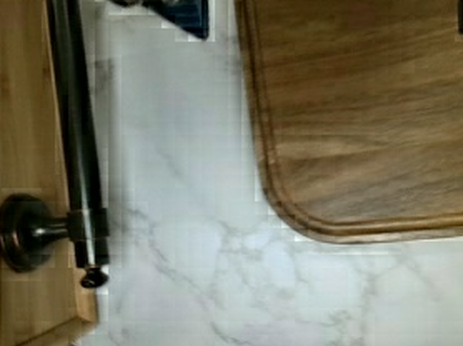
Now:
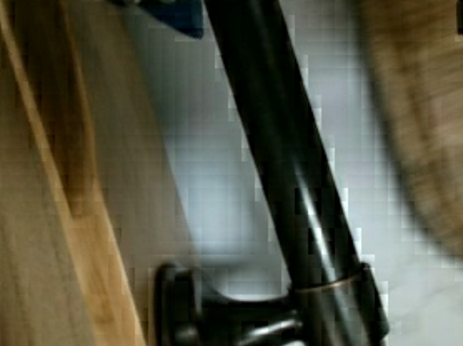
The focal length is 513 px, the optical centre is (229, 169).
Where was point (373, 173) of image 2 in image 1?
[248, 168]
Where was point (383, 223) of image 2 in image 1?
[250, 197]
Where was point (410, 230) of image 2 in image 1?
[264, 203]
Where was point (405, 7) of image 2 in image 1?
[270, 77]
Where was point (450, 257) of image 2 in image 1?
[284, 221]
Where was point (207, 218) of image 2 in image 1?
[154, 183]
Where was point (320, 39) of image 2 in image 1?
[228, 88]
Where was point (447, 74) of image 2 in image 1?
[287, 116]
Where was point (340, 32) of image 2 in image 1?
[239, 85]
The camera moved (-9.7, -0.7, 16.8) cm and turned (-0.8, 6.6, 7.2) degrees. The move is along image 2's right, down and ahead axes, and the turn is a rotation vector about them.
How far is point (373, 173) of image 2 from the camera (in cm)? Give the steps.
Match in image 1: (248, 168)
Lens distortion: small
Corrected for the turn = (248, 168) rotated by (0.8, -6.6, -7.2) degrees = (188, 162)
Disparity in x = 188 − 373 = -185 px
Pixels from centre = 188 − 229 = -41 px
Depth = (focal length × move right − pixels from centre × move ahead) ÷ disparity = (513 × (-9.7) − (-41) × 16.8) ÷ (-185) = (-4976.1 − (-688.8)) ÷ (-185) = -4287.3 ÷ (-185) = 23.2 cm
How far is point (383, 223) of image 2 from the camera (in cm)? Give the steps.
Match in image 1: (250, 197)
Lens distortion: small
Corrected for the turn = (250, 197) rotated by (0.8, -6.6, -7.2) degrees = (194, 191)
Disparity in x = 194 − 383 = -189 px
Pixels from centre = 194 − 229 = -35 px
Depth = (focal length × move right − pixels from centre × move ahead) ÷ disparity = (513 × (-9.7) − (-35) × 16.8) ÷ (-189) = (-4976.1 − (-588)) ÷ (-189) = -4388.1 ÷ (-189) = 23.2 cm
